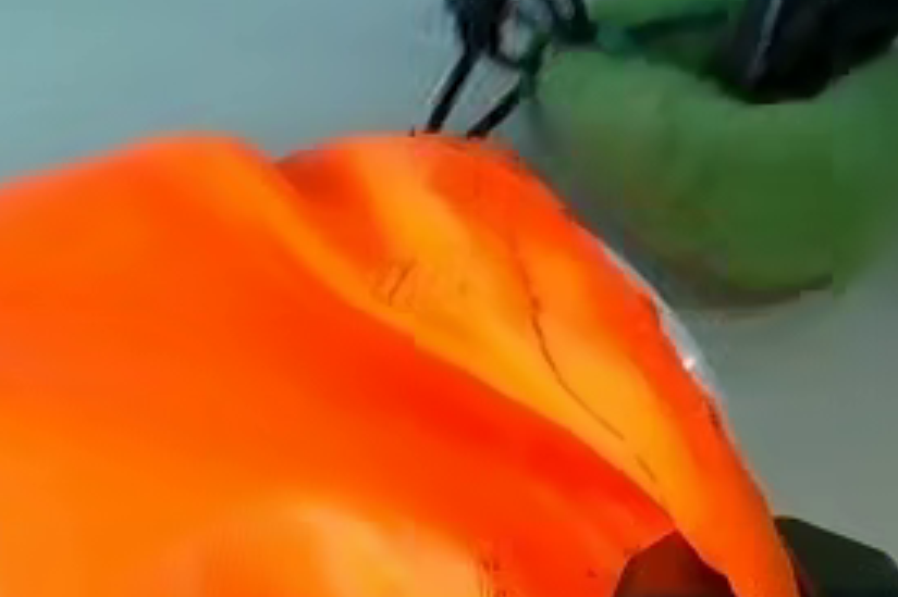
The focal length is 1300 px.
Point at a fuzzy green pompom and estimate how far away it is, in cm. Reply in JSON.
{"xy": [759, 200], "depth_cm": 17.9}
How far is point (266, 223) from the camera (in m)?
0.131
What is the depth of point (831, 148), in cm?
17.8
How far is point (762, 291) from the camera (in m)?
0.192
